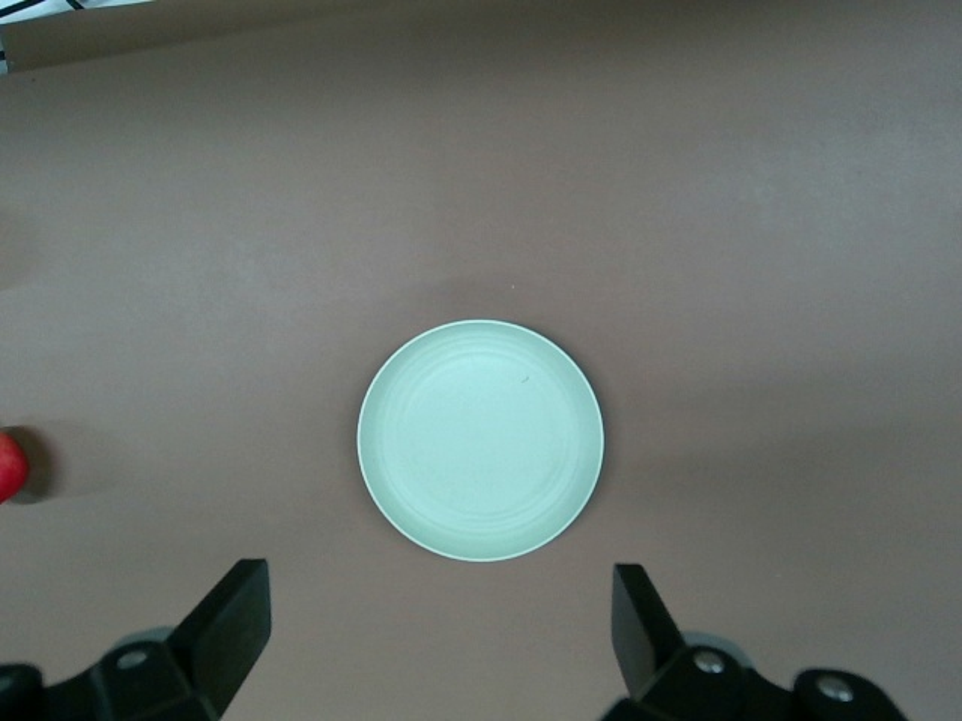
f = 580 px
From the viewpoint of this photo, the green plate at x=483, y=434 is 558 millimeters away.
The breadth of the green plate at x=483, y=434 is about 230 millimeters.
